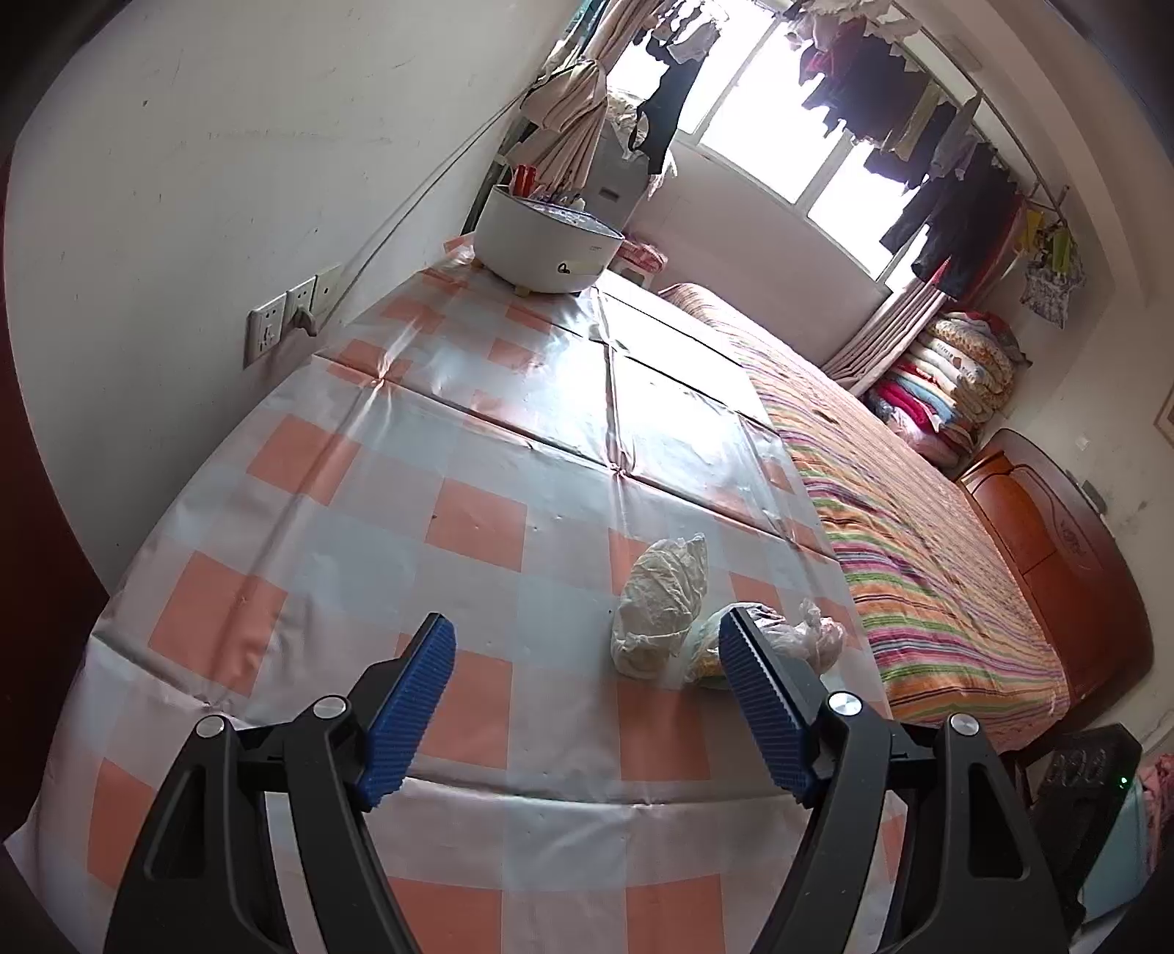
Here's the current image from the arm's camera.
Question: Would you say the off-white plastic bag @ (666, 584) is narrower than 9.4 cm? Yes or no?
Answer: Yes

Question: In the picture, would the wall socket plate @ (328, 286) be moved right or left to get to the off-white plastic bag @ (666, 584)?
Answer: Right

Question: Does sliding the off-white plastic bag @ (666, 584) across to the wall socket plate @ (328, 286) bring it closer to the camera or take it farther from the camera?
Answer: Farther

